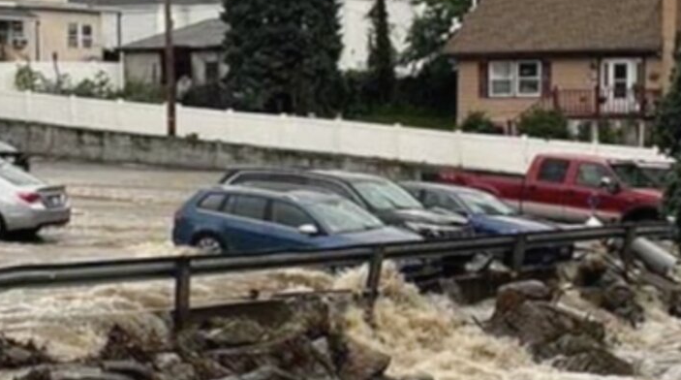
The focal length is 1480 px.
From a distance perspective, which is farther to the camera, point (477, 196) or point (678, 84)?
point (477, 196)

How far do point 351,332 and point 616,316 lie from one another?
6.12m

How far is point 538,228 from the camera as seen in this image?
27.7 m

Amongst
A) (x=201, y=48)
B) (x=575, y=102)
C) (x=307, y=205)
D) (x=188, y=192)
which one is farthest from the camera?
(x=201, y=48)

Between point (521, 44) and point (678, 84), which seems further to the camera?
point (521, 44)

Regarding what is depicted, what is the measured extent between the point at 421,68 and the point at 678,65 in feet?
136

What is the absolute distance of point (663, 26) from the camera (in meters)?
52.2

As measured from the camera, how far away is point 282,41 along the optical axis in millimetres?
56343

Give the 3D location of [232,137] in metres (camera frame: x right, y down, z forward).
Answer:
(-3.75, -1.84, 52.23)

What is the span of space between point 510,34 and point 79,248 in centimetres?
2970

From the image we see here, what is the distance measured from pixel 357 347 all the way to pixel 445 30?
149 feet

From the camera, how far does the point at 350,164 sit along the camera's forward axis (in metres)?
48.9

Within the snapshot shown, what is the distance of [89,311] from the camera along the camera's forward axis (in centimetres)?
2049

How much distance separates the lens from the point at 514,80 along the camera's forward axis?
55364mm

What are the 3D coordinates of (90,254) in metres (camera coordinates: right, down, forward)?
(-4.61, 1.19, 27.71)

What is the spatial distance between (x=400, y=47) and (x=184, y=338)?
4978 centimetres

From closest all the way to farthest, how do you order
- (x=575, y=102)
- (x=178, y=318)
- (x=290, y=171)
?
(x=178, y=318) → (x=290, y=171) → (x=575, y=102)

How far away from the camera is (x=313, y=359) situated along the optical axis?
18667 mm

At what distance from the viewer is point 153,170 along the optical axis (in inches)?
1996

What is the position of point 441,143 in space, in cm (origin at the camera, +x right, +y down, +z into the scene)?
(326, -149, 4794)

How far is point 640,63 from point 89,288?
113 ft

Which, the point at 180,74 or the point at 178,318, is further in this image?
the point at 180,74

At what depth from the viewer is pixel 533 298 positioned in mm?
23580
